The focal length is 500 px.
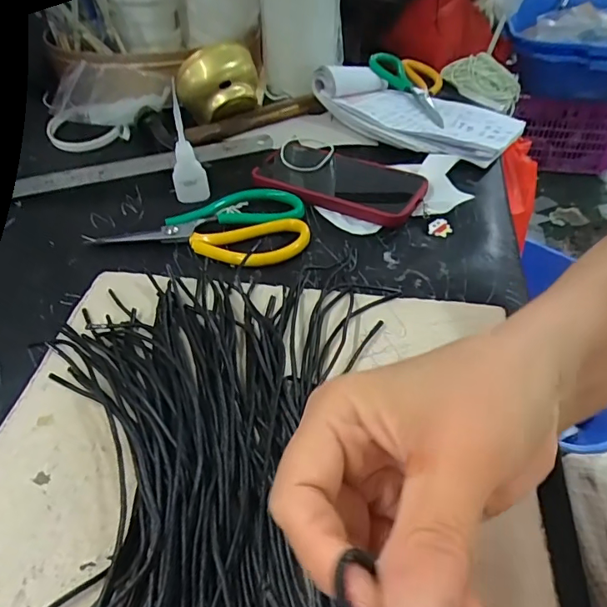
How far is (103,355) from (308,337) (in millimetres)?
131

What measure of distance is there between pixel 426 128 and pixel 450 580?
52.8 centimetres

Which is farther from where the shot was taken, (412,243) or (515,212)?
(515,212)

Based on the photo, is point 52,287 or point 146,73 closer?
point 52,287

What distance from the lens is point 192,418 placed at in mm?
274

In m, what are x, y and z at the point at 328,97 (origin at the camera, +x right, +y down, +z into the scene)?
(0.030, -0.242, 0.583)

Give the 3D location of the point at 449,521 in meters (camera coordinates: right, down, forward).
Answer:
(0.039, 0.058, 0.133)

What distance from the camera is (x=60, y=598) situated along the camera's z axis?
0.223 meters

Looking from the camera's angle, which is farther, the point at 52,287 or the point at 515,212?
the point at 515,212

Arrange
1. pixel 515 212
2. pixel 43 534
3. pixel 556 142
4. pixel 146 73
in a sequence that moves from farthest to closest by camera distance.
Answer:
1. pixel 556 142
2. pixel 515 212
3. pixel 146 73
4. pixel 43 534

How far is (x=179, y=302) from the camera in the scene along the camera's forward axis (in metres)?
0.347

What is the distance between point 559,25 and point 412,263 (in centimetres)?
177.1

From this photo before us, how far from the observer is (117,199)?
1.630ft

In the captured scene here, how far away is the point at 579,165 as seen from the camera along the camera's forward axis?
2.128 meters

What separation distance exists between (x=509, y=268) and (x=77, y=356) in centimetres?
33.5

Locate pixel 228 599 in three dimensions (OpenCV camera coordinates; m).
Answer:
(-0.032, 0.127, 0.213)

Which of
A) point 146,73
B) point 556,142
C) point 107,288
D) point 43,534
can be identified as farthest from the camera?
point 556,142

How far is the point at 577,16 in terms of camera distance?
1.703m

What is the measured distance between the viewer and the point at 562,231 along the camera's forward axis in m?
1.791

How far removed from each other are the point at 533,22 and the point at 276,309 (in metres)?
1.997

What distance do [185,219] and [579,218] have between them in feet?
5.956

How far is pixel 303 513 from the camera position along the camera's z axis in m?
0.140

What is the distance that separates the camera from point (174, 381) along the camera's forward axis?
28.8 cm
